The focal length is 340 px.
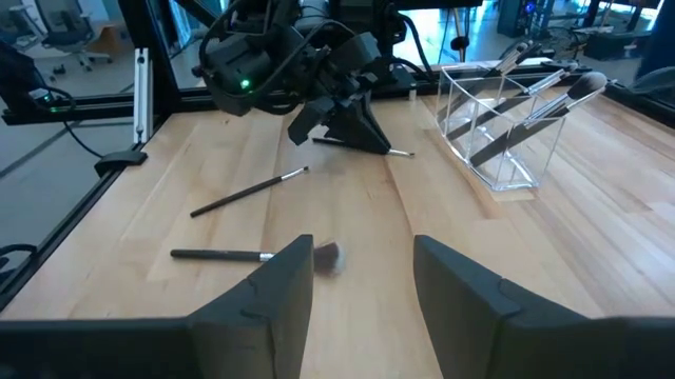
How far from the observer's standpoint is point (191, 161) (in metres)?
0.437

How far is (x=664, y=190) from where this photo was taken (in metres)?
0.340

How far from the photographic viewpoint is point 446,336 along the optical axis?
0.272ft

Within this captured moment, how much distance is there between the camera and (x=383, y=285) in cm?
26.3

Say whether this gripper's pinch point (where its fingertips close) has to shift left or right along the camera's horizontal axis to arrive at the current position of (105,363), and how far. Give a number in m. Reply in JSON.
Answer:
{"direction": "left", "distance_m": 0.034}

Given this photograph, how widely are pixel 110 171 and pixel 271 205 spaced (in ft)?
0.784

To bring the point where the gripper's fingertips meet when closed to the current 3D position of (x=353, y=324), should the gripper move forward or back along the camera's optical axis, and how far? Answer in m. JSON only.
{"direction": "forward", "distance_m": 0.127}

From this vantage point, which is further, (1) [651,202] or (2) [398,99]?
(2) [398,99]

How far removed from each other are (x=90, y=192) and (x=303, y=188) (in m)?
0.249

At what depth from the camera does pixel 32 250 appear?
1.017 ft

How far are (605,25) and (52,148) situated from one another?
204.50 inches

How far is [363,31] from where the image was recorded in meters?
0.525

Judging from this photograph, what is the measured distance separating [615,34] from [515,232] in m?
4.204

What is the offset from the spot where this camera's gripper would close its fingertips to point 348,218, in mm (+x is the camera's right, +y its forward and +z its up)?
(3, 220, -7)

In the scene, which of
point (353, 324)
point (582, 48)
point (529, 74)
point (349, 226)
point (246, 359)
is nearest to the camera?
point (246, 359)

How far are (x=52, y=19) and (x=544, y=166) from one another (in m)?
4.735

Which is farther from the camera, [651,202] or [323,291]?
[651,202]

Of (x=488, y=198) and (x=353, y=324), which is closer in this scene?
(x=353, y=324)

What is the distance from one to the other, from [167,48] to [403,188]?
43.8 centimetres

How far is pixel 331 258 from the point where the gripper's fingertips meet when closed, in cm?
18.3

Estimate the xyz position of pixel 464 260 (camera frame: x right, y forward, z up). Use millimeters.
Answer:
(33, 86, -17)

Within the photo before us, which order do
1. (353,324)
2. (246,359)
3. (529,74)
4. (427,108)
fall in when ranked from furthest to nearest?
(529,74) > (427,108) > (353,324) > (246,359)

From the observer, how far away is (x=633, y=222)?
305 mm

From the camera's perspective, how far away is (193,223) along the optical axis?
33.5 cm

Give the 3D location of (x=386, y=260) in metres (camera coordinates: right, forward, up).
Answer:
(0.043, 0.284, -0.057)

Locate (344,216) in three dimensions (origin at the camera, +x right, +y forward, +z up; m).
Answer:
(0.010, 0.333, -0.024)

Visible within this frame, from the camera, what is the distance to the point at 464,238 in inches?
11.81
